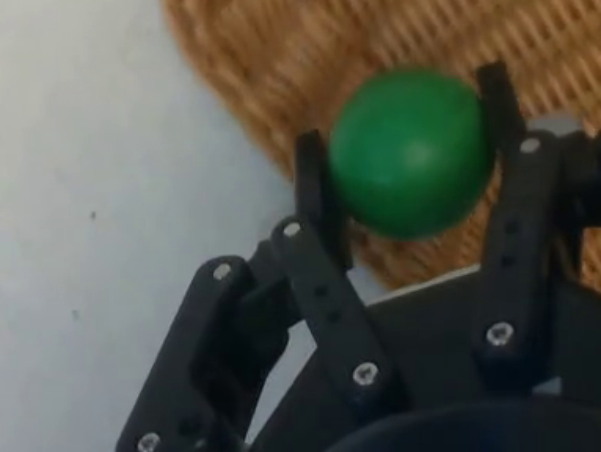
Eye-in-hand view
Estimate the distance that separates the surface at (159, 18) and the surface at (391, 32). Answer in cm. Answer in JSON. -> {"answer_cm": 8.3}
Along the viewing direction, how far away is the surface at (336, 21)? Answer in cm. Answer in JSON. -> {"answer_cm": 32.6}
In this picture, how far from the camera is the surface at (167, 239)? Answer in cm. Answer in JSON. -> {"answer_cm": 39.6}
Give me the depth of the surface at (159, 18). Answer in cm. Answer in JSON. -> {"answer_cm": 34.4}
Of the surface at (237, 30) and the surface at (251, 182), which sits deeper in the scene? Answer in JSON. -> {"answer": "surface at (251, 182)"}
What depth does the camera see the surface at (18, 36) at? Answer in cm. Answer in JSON. -> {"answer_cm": 35.2}
Please tell me the depth of the surface at (391, 32) as seen from the camera. Answer in cm. Answer in JSON. -> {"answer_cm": 33.3}
